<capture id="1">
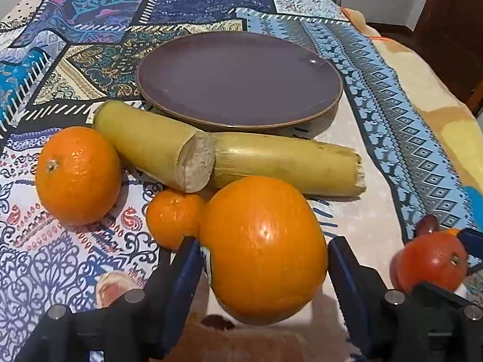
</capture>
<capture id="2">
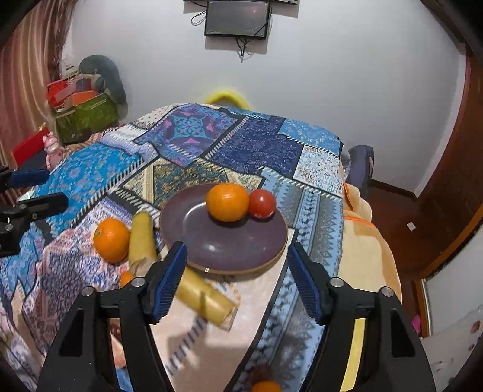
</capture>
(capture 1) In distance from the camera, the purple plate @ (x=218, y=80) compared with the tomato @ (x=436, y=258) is farther.
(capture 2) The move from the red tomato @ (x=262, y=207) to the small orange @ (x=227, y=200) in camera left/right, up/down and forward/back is 5 cm left, 1 cm up and 2 cm back.
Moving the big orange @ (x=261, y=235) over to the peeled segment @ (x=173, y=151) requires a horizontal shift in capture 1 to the left.
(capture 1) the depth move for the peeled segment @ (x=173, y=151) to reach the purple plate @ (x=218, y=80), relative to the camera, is farther
